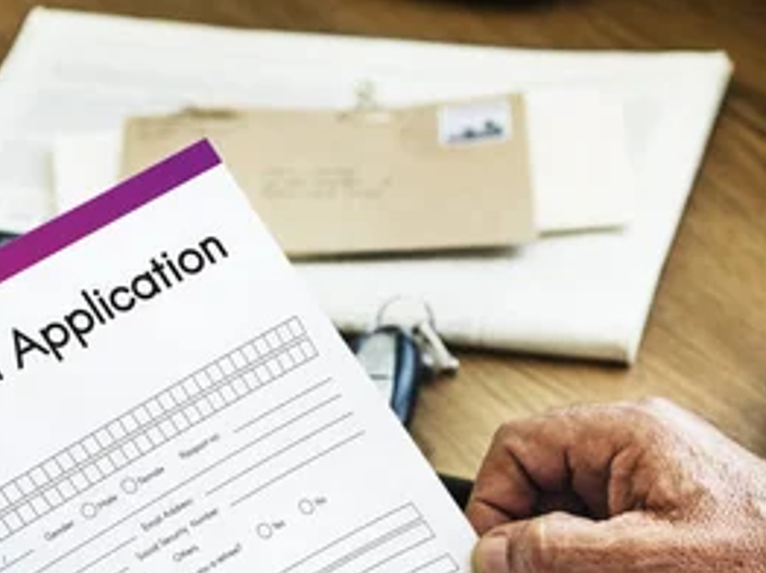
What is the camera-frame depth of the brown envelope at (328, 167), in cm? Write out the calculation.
Opposite edges: (122, 177), (529, 156)
True size across the view: about 24.2 cm
Size in the image = sqrt((529 - 122)^2 + (177 - 156)^2) = 408 px
Focal length: about 2020 px
Depth = focal length * true size / size in the image = 2020 * 24.2 / 408 = 119.8 cm
